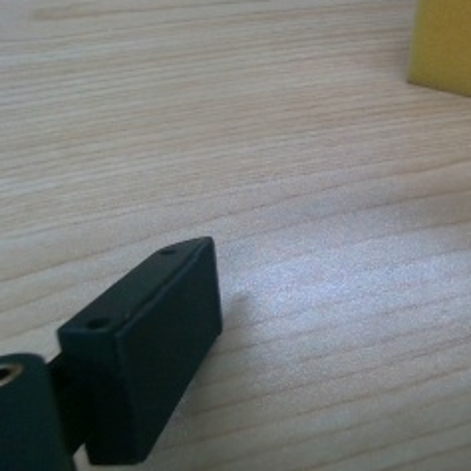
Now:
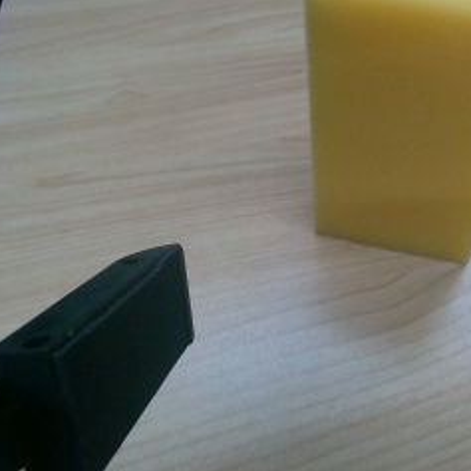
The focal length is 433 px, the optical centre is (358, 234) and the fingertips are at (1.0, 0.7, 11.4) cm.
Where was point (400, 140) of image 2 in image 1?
out of view
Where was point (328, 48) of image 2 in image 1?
out of view
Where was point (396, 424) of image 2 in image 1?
out of view
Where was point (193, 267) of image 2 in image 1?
[239, 119]
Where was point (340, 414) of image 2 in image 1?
[457, 321]
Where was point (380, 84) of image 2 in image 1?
out of view
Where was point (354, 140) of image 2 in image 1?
out of view
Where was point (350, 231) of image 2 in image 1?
[458, 84]
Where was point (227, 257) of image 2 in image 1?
[285, 108]
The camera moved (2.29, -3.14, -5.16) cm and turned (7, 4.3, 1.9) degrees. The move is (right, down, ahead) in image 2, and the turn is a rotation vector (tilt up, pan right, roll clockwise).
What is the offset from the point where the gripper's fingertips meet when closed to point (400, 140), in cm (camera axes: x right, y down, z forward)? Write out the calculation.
Match in image 1: out of view, so can't triangulate
Depth by eye ≈ 14.2 cm
Right of the camera = (x - centre x) · depth / focal length = (400 - 358) · 14.2 / 433 = 1.4 cm
Down from the camera = (y - centre y) · depth / focal length = (140 - 234) · 14.2 / 433 = -3.1 cm
From the fingertips = (right, down, depth) - fingertips = (1.4, -3.1, 14.2) - (1.0, 0.7, 11.4) = (0.4, -3.8, 2.8) cm
Is that point where the fingertips would close? no
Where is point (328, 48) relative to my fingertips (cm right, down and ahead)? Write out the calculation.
Match in image 1: out of view, so can't triangulate
Depth by eye ≈ 12.1 cm
Right of the camera = (x - centre x) · depth / focal length = (328 - 358) · 12.1 / 433 = -0.8 cm
Down from the camera = (y - centre y) · depth / focal length = (48 - 234) · 12.1 / 433 = -5.2 cm
From the fingertips = (right, down, depth) - fingertips = (-0.8, -5.2, 12.1) - (1.0, 0.7, 11.4) = (-1.8, -5.9, 0.7) cm
Is that point where the fingertips would close? no
